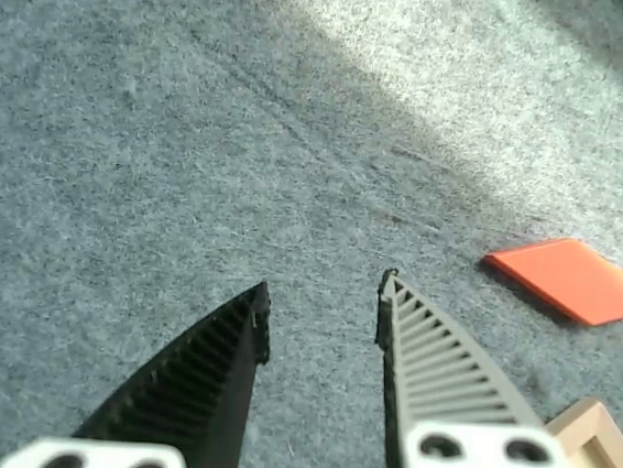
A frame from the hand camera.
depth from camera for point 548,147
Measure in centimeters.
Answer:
Roughly 20.6 centimeters.
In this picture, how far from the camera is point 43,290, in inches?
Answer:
Its depth is about 6.8 inches.
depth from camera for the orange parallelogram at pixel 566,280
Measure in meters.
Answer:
Approximately 0.194 meters.
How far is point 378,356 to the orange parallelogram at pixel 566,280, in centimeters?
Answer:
Around 7.8 centimeters.
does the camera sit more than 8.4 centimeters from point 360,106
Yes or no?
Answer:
yes
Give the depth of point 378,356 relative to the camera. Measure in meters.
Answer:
Maybe 0.190 meters.
